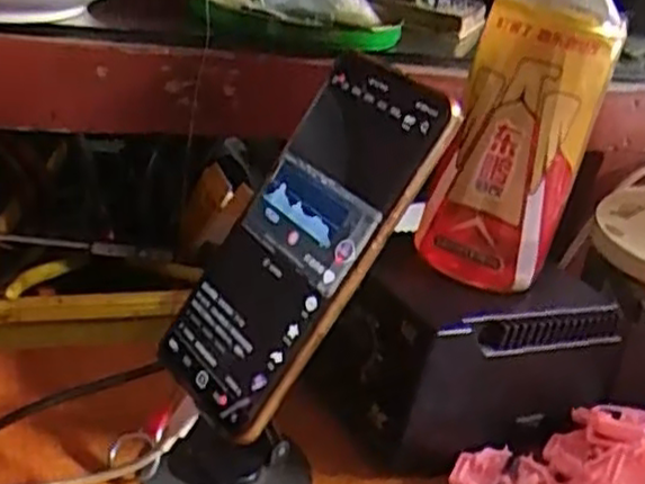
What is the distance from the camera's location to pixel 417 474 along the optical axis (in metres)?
0.419

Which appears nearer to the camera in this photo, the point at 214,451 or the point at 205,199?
the point at 214,451

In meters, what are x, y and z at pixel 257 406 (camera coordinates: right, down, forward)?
(-0.026, 0.067, 0.333)

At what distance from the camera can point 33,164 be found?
549 mm

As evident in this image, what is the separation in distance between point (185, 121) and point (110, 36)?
0.218 feet

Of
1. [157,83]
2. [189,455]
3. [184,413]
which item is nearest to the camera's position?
[184,413]

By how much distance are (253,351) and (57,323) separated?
0.203 metres

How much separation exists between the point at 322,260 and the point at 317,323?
0.088ft

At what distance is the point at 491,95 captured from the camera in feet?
1.348

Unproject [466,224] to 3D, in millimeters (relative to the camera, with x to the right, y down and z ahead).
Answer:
(75, -9, 429)

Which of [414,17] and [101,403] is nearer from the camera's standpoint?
[101,403]

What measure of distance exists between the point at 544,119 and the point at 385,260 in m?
0.120

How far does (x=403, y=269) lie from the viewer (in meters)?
0.464

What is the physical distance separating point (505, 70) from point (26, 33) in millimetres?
237

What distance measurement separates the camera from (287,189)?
0.367m

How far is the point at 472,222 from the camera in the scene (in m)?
0.427

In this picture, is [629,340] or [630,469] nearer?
[630,469]

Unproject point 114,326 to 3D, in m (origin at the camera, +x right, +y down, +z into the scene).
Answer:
(-0.130, 0.053, 0.512)

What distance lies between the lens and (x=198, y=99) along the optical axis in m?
0.449

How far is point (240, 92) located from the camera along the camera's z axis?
0.464 m

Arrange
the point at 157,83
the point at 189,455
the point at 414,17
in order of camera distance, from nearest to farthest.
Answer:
the point at 189,455 < the point at 157,83 < the point at 414,17

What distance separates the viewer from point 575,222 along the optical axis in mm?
587

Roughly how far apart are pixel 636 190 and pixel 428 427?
265 millimetres
